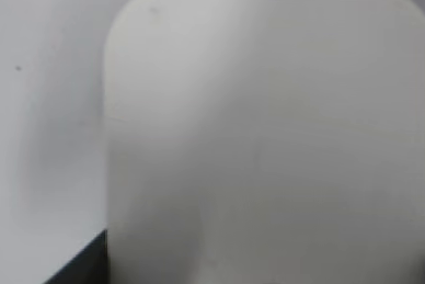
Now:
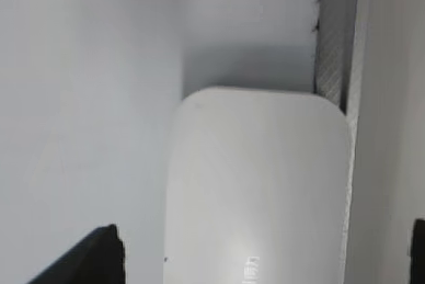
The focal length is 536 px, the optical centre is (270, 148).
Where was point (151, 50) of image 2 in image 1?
out of view
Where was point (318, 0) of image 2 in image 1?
out of view
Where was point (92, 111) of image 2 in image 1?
out of view
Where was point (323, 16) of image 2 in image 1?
out of view
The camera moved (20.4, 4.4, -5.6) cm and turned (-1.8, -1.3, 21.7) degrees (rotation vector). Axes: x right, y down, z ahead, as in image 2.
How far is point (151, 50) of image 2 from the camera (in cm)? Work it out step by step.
Same point in image 1: out of view, so can't triangulate
Depth ≈ 20.1 cm
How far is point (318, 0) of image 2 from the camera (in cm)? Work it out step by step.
Same point in image 1: out of view, so can't triangulate
Depth ≈ 19.8 cm
